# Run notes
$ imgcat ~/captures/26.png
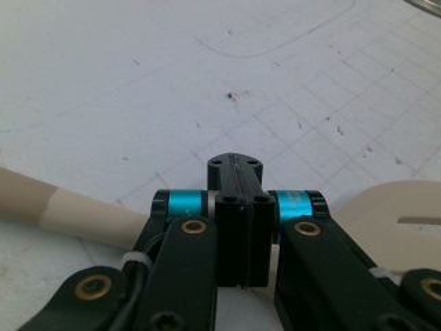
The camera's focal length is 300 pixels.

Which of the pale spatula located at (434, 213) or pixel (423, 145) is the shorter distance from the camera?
the pale spatula located at (434, 213)
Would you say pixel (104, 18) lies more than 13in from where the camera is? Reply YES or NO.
NO
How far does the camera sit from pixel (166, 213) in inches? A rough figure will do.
3in
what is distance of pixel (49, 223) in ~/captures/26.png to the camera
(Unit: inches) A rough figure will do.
4in
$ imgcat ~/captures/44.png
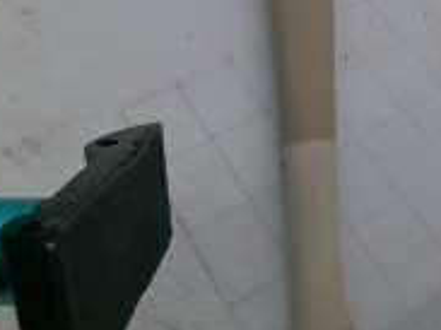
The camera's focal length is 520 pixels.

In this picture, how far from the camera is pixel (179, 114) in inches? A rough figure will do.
7in
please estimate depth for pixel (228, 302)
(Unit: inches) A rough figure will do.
6in
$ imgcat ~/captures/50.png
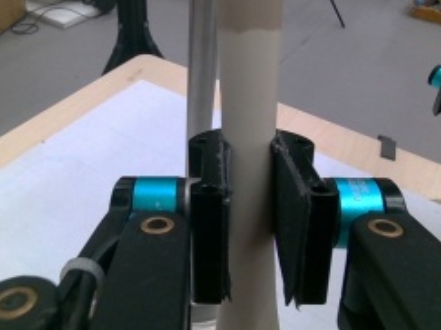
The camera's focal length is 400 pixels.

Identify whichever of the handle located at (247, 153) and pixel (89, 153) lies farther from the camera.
pixel (89, 153)
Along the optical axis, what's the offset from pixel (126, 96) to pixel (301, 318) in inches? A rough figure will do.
-9in
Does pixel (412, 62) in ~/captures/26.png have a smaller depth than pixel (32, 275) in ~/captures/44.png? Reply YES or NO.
NO
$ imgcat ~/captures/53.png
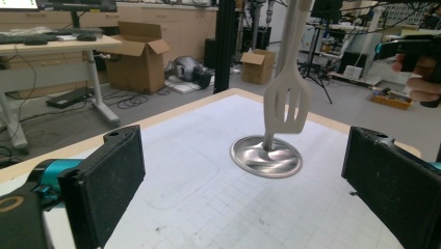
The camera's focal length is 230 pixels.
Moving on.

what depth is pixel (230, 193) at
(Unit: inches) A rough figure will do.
15in
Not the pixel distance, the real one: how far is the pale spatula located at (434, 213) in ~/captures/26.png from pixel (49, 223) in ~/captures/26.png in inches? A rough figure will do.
5in
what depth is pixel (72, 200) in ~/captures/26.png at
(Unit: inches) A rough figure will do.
4in
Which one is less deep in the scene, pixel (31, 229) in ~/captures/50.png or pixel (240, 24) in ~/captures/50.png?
pixel (240, 24) in ~/captures/50.png
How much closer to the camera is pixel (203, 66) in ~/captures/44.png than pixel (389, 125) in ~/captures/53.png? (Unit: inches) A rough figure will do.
77in
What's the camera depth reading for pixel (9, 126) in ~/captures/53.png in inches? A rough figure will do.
58in
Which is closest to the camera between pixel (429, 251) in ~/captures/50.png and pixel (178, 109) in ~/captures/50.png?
pixel (429, 251) in ~/captures/50.png
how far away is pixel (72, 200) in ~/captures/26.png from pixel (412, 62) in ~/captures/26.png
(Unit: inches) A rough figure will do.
8in
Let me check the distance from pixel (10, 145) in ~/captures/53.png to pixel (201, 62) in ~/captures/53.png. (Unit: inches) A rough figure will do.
104in
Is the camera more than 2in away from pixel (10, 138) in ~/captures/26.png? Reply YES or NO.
YES
